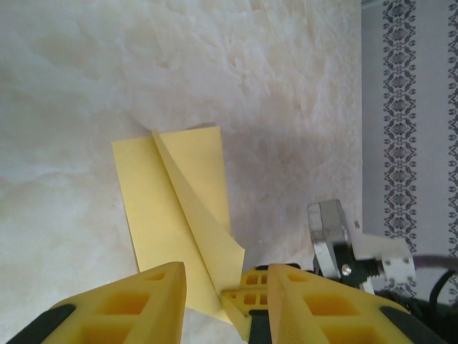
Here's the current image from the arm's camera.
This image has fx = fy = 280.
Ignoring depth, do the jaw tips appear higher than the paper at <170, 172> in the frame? no
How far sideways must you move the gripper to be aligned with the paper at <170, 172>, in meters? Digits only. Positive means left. 0.039
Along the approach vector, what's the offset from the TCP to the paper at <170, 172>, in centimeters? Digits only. 10.8
